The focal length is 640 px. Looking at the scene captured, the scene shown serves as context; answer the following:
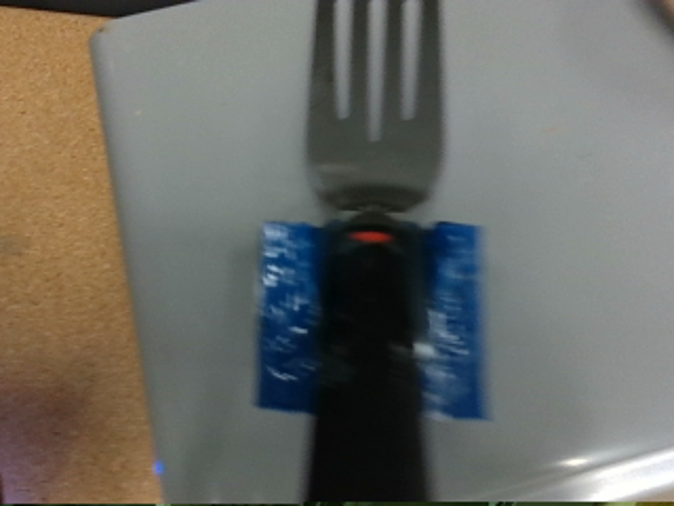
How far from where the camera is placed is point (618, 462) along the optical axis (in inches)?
6.65

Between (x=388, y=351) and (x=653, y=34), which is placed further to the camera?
(x=653, y=34)

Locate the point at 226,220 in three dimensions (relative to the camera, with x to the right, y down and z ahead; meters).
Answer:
(-0.037, -0.009, 0.193)

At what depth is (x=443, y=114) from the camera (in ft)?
0.663

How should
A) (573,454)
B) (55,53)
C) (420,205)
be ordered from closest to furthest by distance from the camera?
(573,454) → (420,205) → (55,53)

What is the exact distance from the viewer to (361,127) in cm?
19.8

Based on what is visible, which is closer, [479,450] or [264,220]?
[479,450]

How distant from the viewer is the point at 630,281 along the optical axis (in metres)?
0.184

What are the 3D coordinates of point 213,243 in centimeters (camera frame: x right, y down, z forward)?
(-4.0, -0.2, 19.1)

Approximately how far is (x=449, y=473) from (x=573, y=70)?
129 millimetres

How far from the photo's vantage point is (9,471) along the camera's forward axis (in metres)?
0.411

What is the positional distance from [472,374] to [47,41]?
0.505 metres

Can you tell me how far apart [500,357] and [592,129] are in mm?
77

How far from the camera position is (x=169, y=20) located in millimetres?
218

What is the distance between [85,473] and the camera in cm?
41.0

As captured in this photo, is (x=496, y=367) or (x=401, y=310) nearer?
(x=401, y=310)

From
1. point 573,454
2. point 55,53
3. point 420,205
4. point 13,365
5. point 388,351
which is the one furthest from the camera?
point 55,53

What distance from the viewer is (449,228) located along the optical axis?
5.48 inches

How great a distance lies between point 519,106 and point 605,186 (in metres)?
0.036

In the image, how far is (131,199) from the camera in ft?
0.651

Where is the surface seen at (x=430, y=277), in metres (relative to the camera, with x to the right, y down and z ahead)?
(0.018, 0.006, 0.140)

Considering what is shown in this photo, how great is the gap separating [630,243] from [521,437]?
0.065m

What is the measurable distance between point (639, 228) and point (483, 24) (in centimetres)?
8.3
